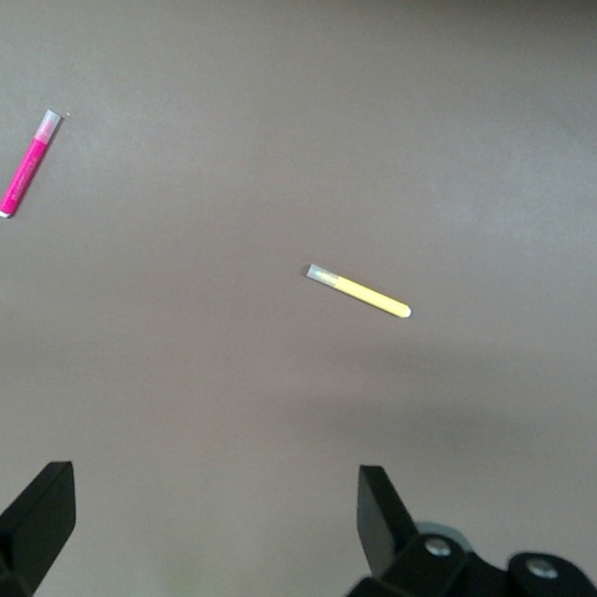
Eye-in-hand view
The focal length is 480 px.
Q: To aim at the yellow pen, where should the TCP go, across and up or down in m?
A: 0.105 right, then 0.037 up
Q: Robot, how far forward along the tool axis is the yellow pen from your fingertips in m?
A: 0.416
